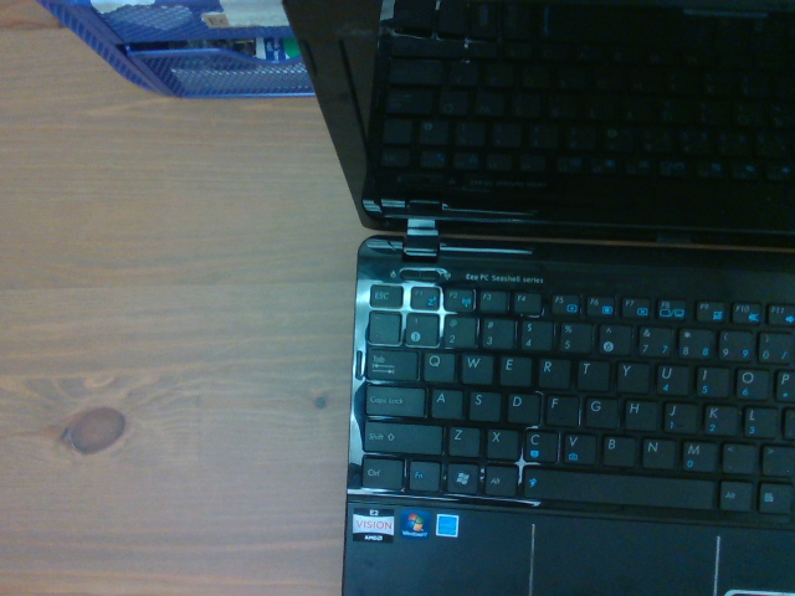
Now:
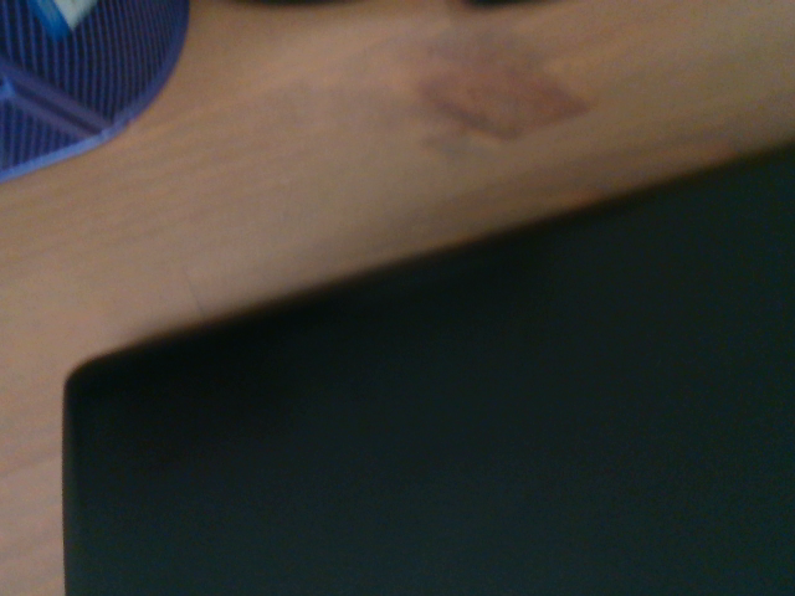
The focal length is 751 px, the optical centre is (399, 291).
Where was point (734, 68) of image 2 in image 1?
out of view
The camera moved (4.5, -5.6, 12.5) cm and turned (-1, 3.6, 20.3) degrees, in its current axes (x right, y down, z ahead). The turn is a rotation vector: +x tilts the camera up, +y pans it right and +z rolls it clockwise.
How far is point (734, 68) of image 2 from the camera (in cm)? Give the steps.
In image 1: out of view, so can't triangulate
Depth by eye ≈ 25.6 cm
